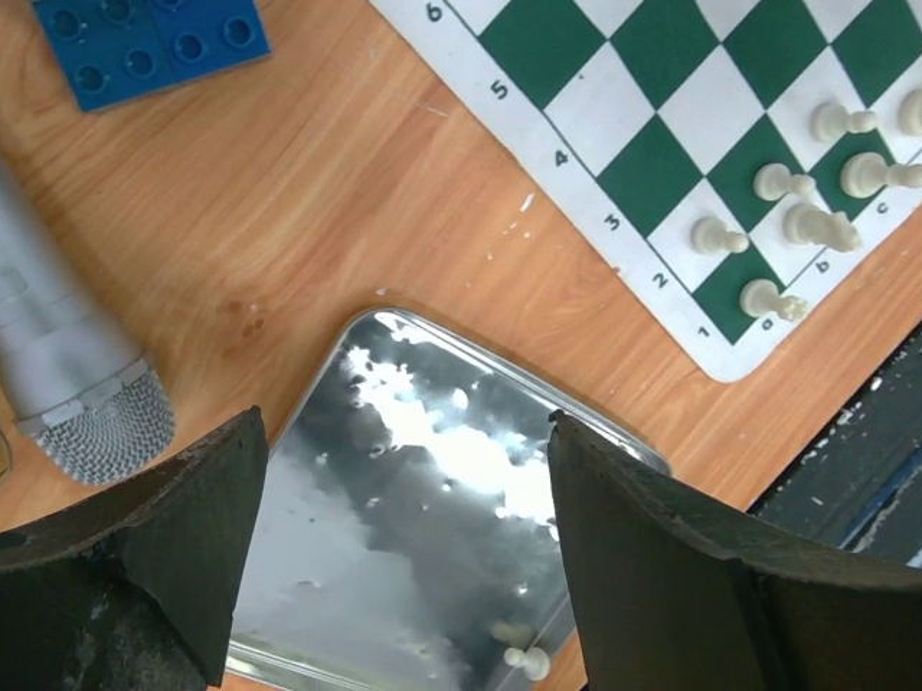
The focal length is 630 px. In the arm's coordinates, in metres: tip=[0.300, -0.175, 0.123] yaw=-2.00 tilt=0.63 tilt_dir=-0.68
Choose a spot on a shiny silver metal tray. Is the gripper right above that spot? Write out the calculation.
Shiny silver metal tray: pixel (404, 567)
Going straight down, the gripper lands at: (359, 320)
Error right in the picture ≈ 0.021 m
Error up in the picture ≈ -0.123 m
Picture right, in the arm's axes = (cos(yaw), sin(yaw)) = (cos(-2.00), sin(-2.00)) = (-0.416, -0.909)
Picture up, in the arm's axes = (-sin(yaw), cos(yaw)) = (0.909, -0.416)
Move = error right · picture right + error up · picture up = 0.021 · (-0.416, -0.909) + (-0.123) · (0.909, -0.416) = (-0.121, 0.032) m
New position = tip + move = (0.300, -0.175) + (-0.121, 0.032) = (0.179, -0.143) m
Distance to move = √((-0.121)² + 0.032²) = 0.125 m
Lined up (within 0.02 m)? 0.125 ≥ 0.02, so no
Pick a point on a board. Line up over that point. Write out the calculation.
Board: pixel (646, 97)
Going straight down, the gripper lands at: (359, 320)
Error right in the picture ≈ 0.118 m
Error up in the picture ≈ 0.089 m
Picture right, in the arm's axes = (cos(yaw), sin(yaw)) = (cos(-2.00), sin(-2.00)) = (-0.416, -0.909)
Picture up, in the arm's axes = (-sin(yaw), cos(yaw)) = (0.909, -0.416)
Move = error right · picture right + error up · picture up = 0.118 · (-0.416, -0.909) + 0.089 · (0.909, -0.416) = (0.032, -0.144) m
New position = tip + move = (0.300, -0.175) + (0.032, -0.144) = (0.332, -0.319) m
Distance to move = √(0.032² + (-0.144)²) = 0.148 m
Lined up to begin with (within 0.02 m)? 0.148 ≥ 0.02, so no
